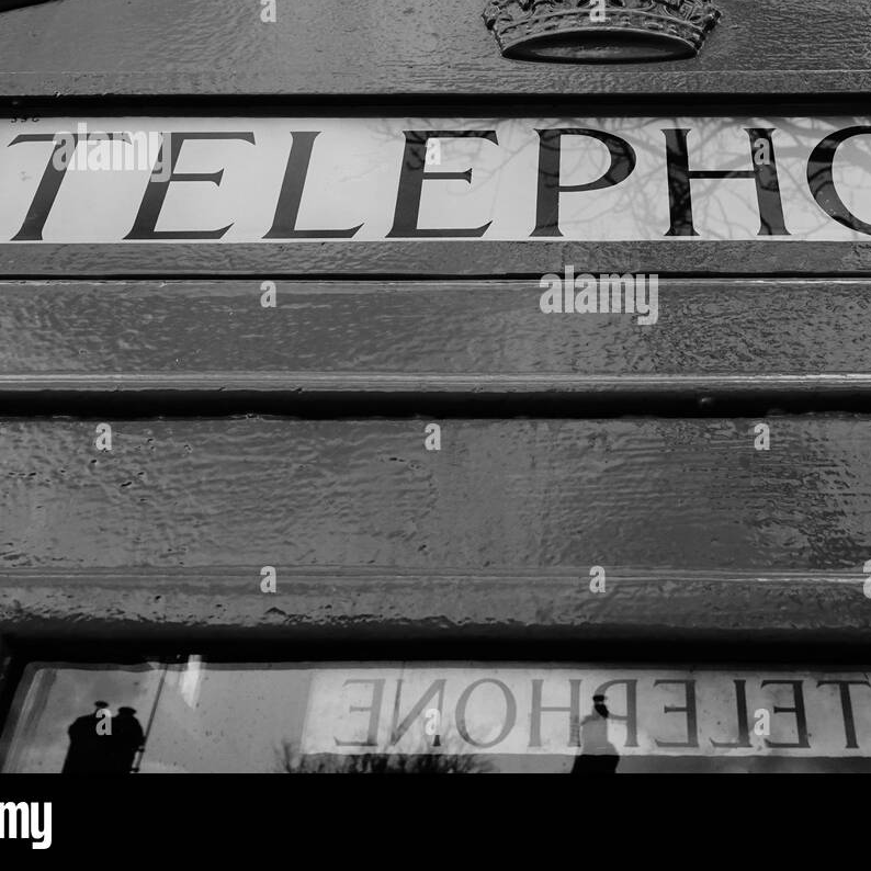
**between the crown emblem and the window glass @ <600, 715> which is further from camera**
The crown emblem.

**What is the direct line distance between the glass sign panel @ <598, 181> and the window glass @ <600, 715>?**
0.239 m.

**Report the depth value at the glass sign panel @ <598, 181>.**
0.558 m.

